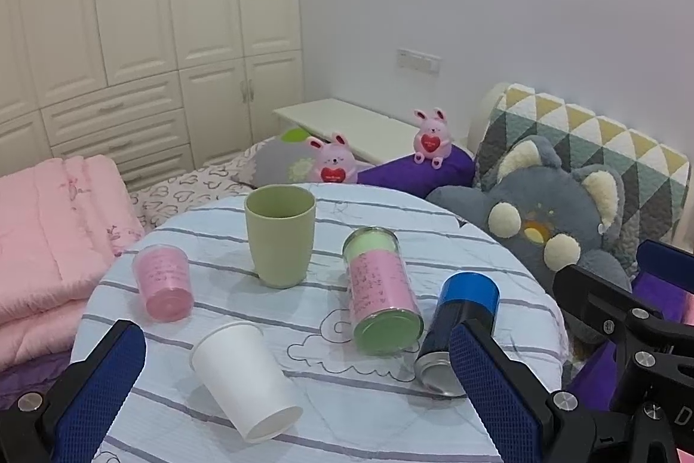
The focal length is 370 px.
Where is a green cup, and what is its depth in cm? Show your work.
Position in the image: (271, 251)
Endpoints: (280, 185), (280, 288)
Size in the image = 288 − 185 = 103 px
Real size ≈ 12.0 cm
Depth = focal length × real size ÷ size in the image = 370 × 12.0 ÷ 103 = 43.1 cm
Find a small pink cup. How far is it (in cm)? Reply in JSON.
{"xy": [161, 267], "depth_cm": 38.3}
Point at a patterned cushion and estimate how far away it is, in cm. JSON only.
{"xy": [523, 110], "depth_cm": 91.8}
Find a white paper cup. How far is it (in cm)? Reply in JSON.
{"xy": [231, 359], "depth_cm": 27.3}
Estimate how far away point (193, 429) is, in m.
0.272
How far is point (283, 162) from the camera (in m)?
1.419
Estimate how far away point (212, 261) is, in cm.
47.0
